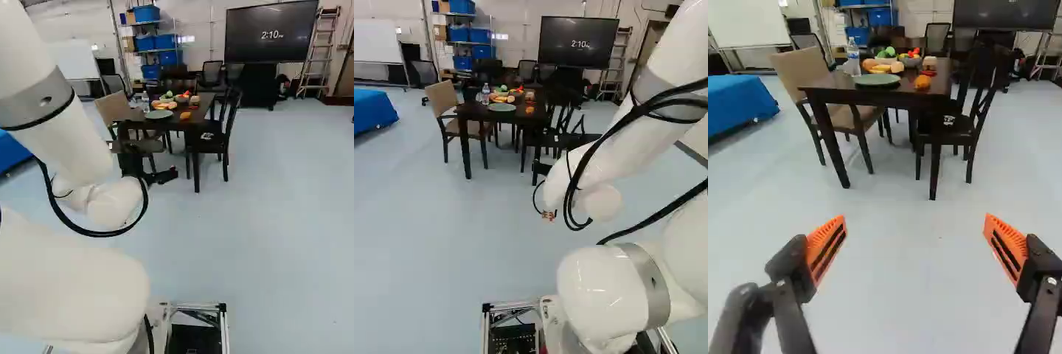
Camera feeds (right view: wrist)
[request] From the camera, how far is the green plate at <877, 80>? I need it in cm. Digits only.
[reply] 95
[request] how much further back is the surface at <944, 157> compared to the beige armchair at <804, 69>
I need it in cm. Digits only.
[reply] 27
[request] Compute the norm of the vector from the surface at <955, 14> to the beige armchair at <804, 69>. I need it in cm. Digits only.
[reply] 303
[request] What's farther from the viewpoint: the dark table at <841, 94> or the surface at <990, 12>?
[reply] surface at <990, 12>
